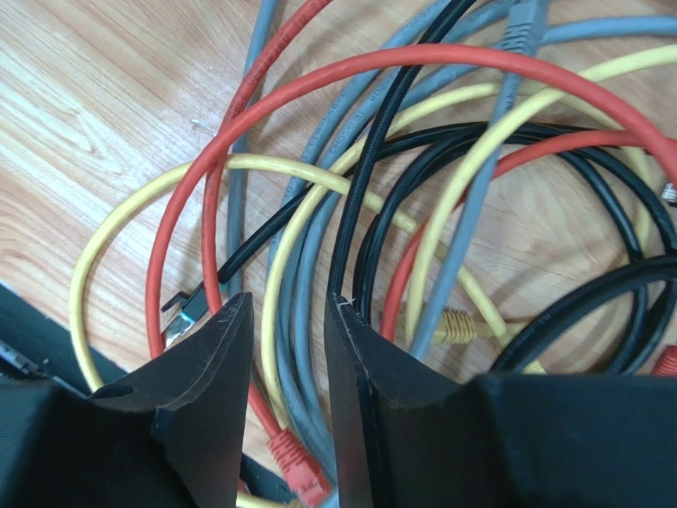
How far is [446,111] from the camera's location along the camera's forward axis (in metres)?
0.193

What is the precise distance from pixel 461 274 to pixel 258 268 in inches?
3.41

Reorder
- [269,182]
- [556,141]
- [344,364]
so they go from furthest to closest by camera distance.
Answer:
[269,182]
[556,141]
[344,364]

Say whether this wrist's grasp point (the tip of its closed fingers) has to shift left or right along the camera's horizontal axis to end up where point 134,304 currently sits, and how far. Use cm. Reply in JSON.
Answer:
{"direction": "left", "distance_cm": 7.9}

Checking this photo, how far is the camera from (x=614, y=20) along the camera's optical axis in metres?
0.186

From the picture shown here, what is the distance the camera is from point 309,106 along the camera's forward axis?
0.191m

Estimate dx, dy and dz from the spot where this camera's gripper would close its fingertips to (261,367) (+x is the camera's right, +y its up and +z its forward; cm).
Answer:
(-1.8, -3.4, 5.4)

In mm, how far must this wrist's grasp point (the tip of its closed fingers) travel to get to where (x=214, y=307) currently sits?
49

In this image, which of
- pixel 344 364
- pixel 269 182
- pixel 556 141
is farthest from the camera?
pixel 269 182

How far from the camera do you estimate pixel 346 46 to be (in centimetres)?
18.8

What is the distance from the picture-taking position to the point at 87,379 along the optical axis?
0.204 meters

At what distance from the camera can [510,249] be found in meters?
0.206

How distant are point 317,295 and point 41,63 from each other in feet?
0.524

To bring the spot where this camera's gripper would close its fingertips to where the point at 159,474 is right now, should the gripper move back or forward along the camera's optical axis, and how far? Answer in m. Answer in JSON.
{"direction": "back", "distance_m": 0.095}

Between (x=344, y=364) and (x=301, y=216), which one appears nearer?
(x=344, y=364)

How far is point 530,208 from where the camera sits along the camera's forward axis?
0.203 metres

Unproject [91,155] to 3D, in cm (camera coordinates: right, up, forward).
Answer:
(-11.1, 4.4, 19.3)

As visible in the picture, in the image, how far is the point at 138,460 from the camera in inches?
1.86

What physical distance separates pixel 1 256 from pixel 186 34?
0.444 ft

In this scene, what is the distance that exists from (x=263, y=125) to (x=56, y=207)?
0.340 feet

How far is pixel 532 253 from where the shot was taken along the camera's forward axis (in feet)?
0.677

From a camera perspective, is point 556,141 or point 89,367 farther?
point 89,367

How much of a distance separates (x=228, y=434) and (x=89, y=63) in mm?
176

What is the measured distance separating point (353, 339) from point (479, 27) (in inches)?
5.74

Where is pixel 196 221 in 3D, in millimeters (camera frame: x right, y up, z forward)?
(-64, 14, 199)

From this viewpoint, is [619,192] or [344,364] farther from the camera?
[619,192]

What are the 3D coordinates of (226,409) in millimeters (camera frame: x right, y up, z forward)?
(-21, -29, 84)
